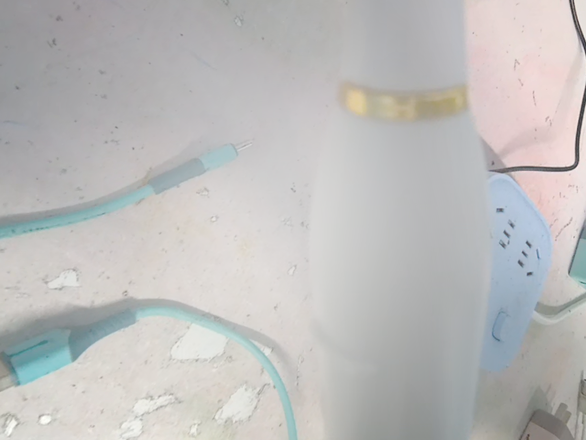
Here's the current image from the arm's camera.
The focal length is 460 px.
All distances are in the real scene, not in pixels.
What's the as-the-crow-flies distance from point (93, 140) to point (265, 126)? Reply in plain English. About 62 mm apart.
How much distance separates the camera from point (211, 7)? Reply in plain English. About 183 mm from the camera.
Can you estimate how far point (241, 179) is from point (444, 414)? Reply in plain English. I'd say 146 mm.
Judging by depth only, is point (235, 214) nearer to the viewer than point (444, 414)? No.
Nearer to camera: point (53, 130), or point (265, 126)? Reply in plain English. I'd say point (53, 130).
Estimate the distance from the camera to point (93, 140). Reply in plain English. I'd estimate 173 mm.
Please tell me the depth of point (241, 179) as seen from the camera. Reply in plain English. The depth is 199 mm.
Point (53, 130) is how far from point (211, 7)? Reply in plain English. Looks like 67 mm.
